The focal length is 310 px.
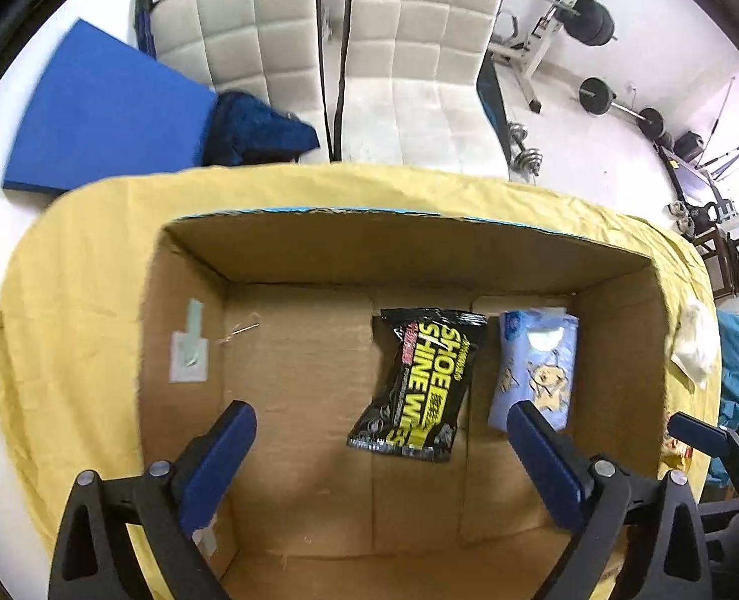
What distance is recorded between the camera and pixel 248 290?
23.5cm

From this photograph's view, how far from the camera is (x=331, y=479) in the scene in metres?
0.213

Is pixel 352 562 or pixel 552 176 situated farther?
pixel 552 176

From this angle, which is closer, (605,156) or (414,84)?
(414,84)

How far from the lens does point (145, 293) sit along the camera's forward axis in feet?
0.419

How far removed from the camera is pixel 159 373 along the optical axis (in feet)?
0.455

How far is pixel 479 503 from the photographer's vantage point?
8.57 inches

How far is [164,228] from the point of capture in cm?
13.6

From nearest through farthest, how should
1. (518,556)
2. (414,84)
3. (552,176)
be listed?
(518,556)
(414,84)
(552,176)

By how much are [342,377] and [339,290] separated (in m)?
0.068

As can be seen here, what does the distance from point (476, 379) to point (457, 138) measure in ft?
2.225

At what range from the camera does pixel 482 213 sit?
0.874 feet

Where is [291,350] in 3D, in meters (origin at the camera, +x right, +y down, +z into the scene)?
(-0.061, 0.039, 0.230)

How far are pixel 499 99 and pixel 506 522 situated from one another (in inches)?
60.62

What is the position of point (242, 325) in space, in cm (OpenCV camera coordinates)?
(-10.1, 1.9, 22.9)

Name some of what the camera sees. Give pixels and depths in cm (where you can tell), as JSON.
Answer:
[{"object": "light blue tissue pack", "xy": [536, 363], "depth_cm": 21.3}, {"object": "open cardboard box", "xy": [298, 253], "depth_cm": 18.6}, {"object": "blue mat", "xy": [102, 118]}, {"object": "black shoe shine wipes pack", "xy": [421, 381], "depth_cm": 21.7}]

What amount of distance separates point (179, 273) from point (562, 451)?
20.3 centimetres

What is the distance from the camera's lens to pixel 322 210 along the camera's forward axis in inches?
5.65
